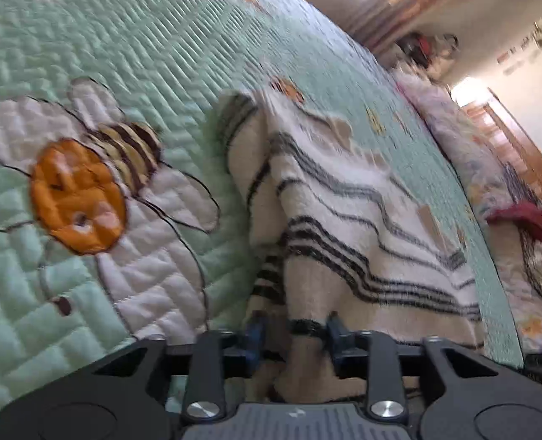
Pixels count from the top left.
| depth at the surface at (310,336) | 13.2 cm |
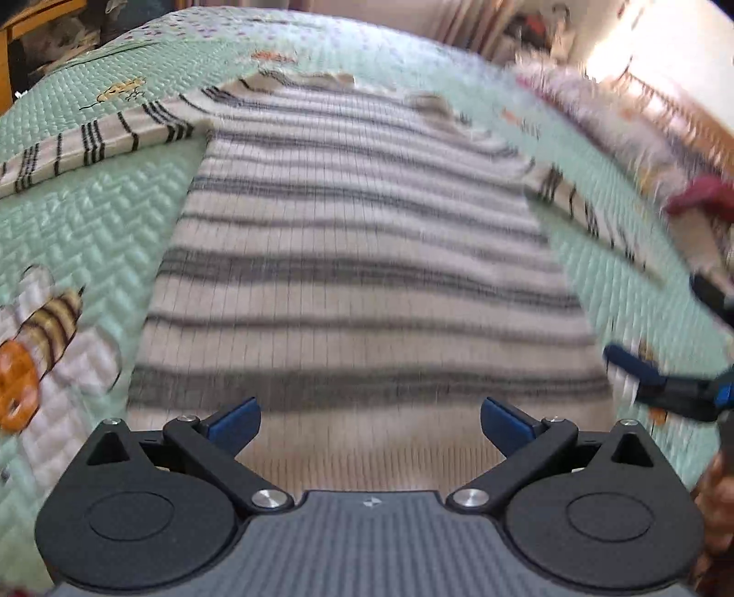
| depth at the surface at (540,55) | 150.3 cm |
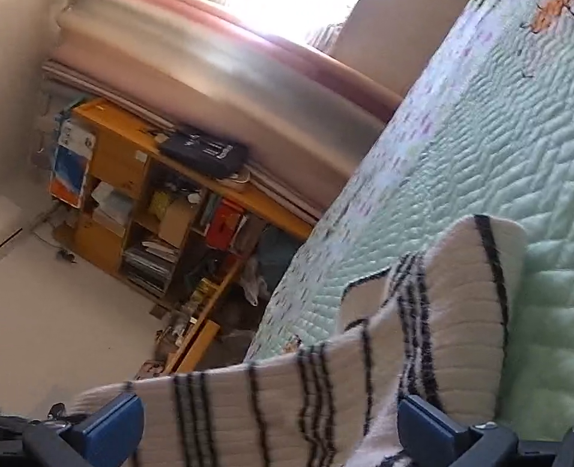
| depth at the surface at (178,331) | 231.0 cm |
